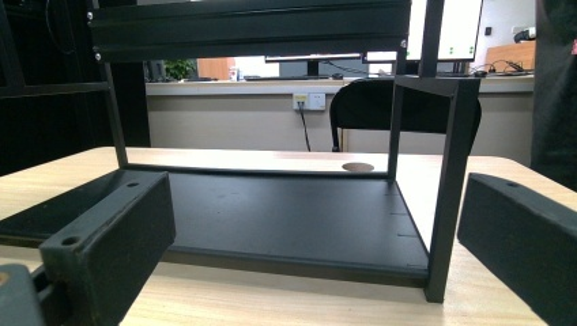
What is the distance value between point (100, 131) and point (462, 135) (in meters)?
1.65

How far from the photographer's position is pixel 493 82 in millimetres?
1398

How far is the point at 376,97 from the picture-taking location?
0.99 m

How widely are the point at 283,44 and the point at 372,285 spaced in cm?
26.2

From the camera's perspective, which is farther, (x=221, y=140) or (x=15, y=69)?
(x=221, y=140)

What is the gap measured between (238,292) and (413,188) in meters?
0.32

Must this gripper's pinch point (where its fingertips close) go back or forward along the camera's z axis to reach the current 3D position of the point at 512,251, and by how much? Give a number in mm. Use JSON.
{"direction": "back", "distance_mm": 38}

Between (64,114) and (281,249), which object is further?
(64,114)

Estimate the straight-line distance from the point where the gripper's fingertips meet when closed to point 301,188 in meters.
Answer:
0.28

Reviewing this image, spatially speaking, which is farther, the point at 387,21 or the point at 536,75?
the point at 536,75

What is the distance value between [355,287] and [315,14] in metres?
0.27

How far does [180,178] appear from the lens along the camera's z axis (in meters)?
0.44

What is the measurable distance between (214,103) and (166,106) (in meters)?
0.30

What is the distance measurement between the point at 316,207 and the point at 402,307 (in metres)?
0.14

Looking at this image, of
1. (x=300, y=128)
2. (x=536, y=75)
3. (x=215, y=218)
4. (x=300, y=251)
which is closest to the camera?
(x=300, y=251)

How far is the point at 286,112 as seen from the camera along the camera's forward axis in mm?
1654

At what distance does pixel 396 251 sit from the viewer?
25.2 centimetres

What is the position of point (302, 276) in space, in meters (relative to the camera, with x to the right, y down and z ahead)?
(0.012, 0.097, 0.252)

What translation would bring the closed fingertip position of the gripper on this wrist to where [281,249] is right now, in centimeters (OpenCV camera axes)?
(-1.5, 7.0, 14.9)

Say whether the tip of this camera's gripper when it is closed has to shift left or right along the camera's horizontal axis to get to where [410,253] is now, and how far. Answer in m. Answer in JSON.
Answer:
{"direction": "right", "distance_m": 0.094}

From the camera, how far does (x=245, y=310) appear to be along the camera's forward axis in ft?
0.71

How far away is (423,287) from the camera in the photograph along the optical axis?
231 millimetres

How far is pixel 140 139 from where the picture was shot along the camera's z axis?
5.269ft

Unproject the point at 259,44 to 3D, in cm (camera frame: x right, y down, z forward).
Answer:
(-3.3, -13.5, 33.7)

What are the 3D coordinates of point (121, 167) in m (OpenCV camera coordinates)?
(-0.290, 0.009, 0.513)

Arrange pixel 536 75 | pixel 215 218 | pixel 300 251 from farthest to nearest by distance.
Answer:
pixel 536 75 → pixel 215 218 → pixel 300 251

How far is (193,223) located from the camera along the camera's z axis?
310 mm
